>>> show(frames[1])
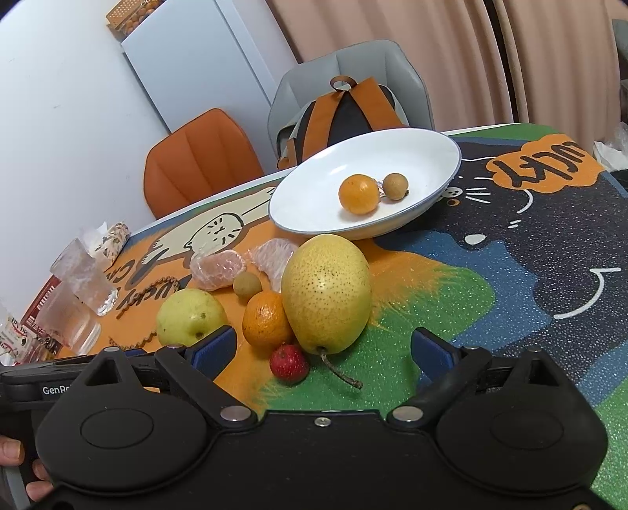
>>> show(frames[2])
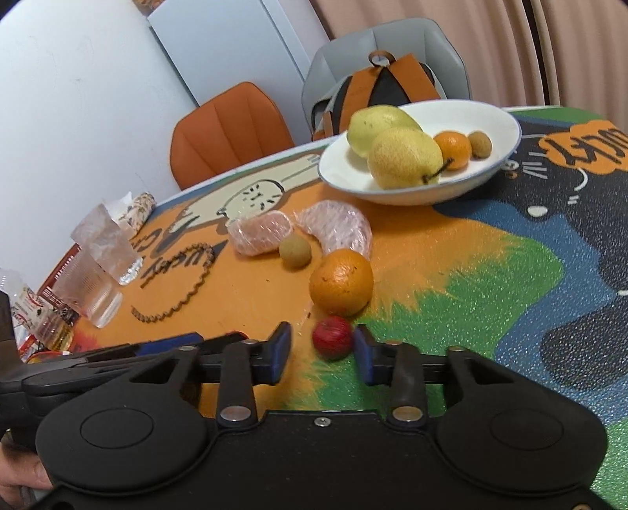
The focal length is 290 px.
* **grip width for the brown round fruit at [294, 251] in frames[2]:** 2.8 centimetres
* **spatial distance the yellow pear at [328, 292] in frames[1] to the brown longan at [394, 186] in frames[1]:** 15.1 centimetres
